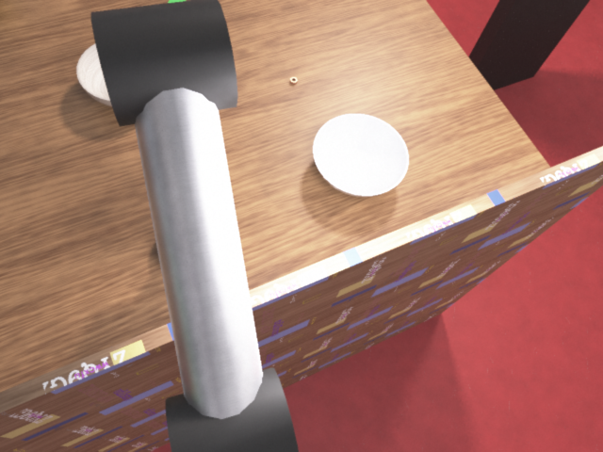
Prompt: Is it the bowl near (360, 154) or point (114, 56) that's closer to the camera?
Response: Point (114, 56) is closer to the camera.

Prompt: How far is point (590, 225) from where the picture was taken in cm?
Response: Close to 186.0 cm.

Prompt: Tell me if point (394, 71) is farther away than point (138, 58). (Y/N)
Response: Y

